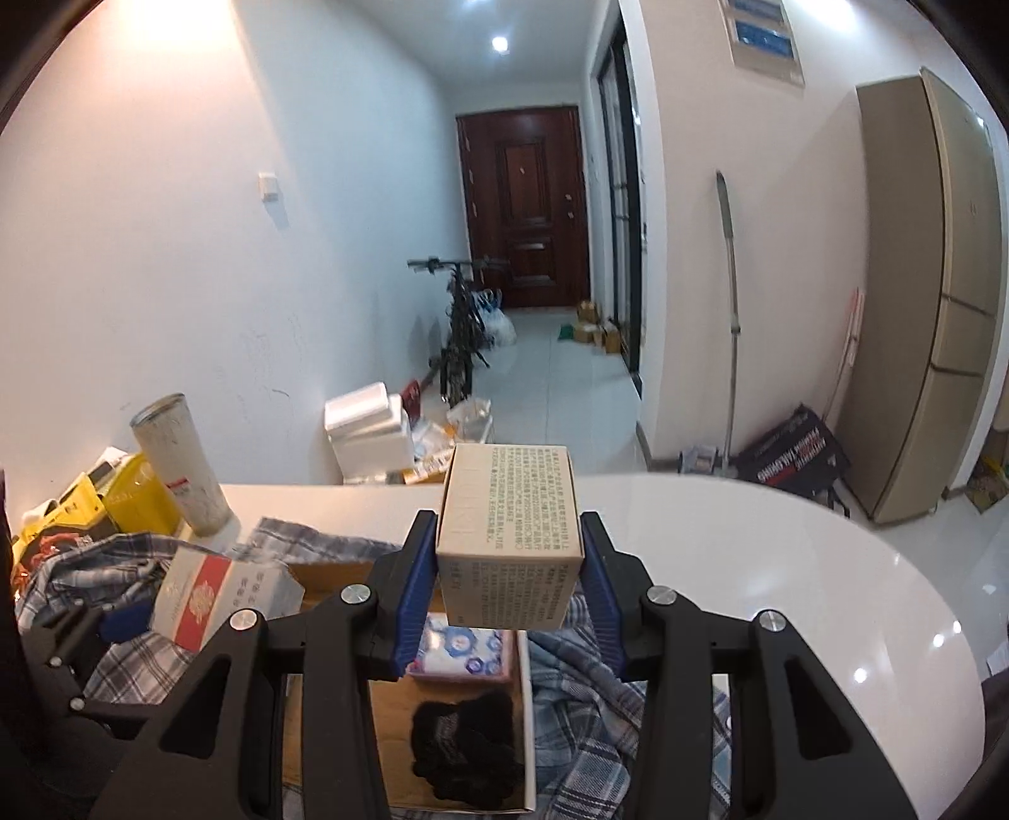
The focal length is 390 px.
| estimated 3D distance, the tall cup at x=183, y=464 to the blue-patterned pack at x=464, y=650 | 37 centimeters |
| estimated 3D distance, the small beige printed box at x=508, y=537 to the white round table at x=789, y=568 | 33 centimeters |
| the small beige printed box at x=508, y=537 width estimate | 4 centimeters |
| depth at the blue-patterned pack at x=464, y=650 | 22 centimeters |
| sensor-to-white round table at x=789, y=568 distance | 27 centimeters |
